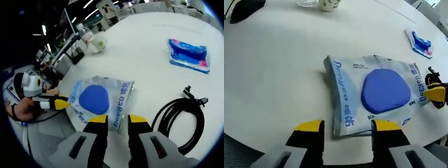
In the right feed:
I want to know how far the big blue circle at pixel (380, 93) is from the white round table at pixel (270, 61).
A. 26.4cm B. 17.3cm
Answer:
B.
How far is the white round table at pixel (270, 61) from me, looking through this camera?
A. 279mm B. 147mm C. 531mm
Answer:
B.
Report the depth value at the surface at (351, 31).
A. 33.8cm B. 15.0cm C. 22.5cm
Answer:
C.
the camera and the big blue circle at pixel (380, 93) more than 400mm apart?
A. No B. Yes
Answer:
A.
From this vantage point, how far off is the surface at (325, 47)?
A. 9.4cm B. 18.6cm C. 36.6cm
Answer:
B.
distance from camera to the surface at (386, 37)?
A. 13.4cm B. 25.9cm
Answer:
B.
